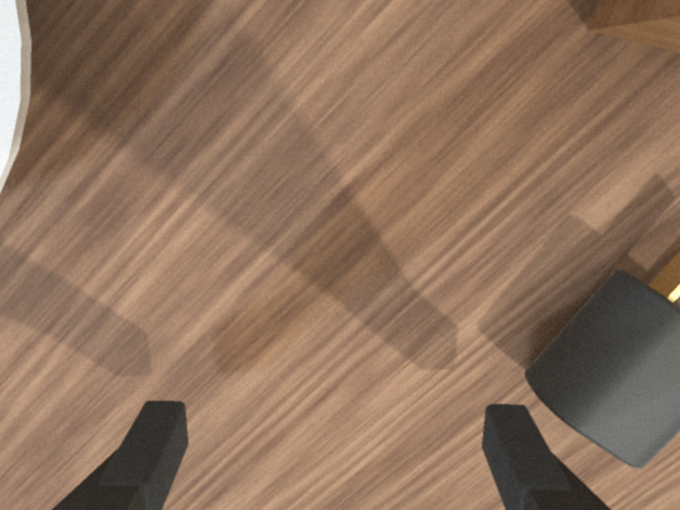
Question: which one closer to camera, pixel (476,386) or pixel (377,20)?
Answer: Pixel (377,20).

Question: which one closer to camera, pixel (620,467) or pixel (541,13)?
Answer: Pixel (541,13).

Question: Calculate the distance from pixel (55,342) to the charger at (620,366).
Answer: 10.9 cm.

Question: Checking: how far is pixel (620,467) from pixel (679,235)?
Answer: 5.5 cm.

